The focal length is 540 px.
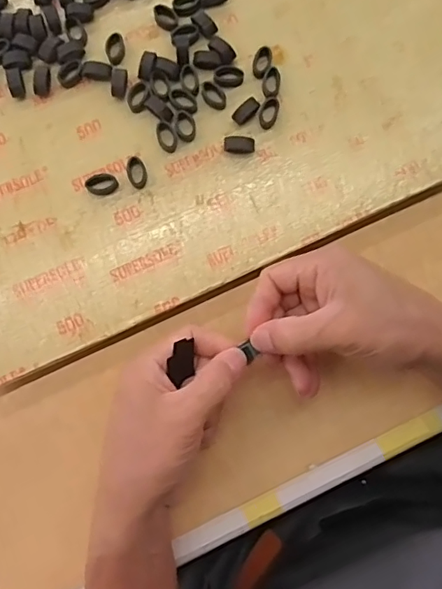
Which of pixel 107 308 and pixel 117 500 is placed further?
pixel 107 308

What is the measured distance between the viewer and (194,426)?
1.034 feet

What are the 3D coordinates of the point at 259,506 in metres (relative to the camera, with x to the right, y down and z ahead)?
(0.026, 0.143, 0.380)

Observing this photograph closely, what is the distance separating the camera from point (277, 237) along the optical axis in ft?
1.251

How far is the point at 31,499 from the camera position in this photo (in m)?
0.382

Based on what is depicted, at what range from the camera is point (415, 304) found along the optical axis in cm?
31.6

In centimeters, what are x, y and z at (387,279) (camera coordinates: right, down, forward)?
(9.8, -0.9, 32.0)

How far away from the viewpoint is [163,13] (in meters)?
0.391

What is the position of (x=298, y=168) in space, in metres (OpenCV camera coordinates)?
(0.057, -0.093, 0.388)

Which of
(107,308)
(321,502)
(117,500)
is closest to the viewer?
(117,500)

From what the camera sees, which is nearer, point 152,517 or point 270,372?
point 152,517

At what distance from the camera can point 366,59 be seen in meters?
0.396

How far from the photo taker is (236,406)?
1.261 ft

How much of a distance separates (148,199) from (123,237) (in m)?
0.033

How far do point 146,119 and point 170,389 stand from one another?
7.77 inches

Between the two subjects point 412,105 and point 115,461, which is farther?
point 412,105

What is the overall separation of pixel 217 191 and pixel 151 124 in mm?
70

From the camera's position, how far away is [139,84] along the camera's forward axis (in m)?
0.386

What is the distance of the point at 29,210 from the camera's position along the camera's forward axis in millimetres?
383

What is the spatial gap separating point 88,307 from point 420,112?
0.282 meters

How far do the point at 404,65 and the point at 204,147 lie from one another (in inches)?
6.52

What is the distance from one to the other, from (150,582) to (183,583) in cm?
22.9

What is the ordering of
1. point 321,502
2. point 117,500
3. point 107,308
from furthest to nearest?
point 321,502, point 107,308, point 117,500
